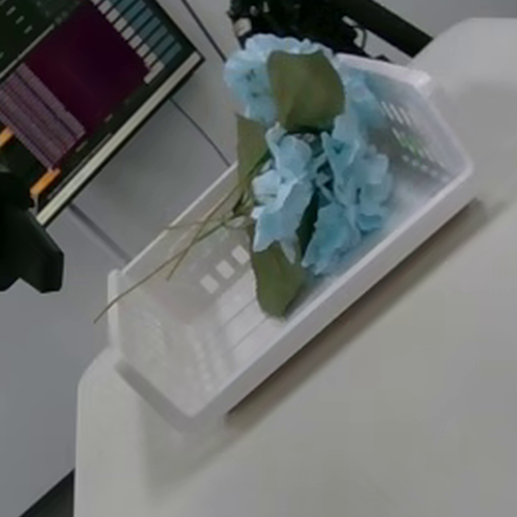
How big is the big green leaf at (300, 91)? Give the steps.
True size ≈ 6.4 cm
Edges: (272, 91), (342, 91)
Apparent size = 342 − 272 = 70 px
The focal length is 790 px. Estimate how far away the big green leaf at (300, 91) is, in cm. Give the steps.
Distance from the camera = focal length × true size / apparent size = 790 × 6.4 / 70 = 72.2 cm
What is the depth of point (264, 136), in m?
0.780
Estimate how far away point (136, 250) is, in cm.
246.6
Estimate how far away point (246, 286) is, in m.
0.899
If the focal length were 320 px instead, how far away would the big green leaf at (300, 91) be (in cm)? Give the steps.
Distance from the camera = focal length × true size / apparent size = 320 × 6.4 / 70 = 29.3 cm
